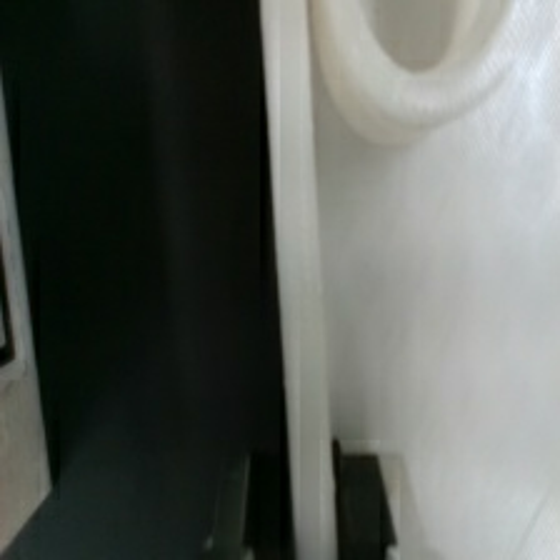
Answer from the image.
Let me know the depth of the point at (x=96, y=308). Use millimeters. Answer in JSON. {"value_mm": 97}
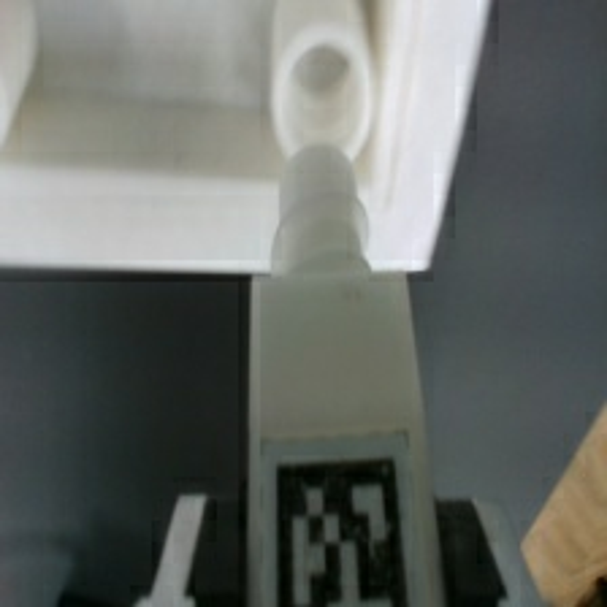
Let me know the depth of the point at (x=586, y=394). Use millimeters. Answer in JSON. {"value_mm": 276}
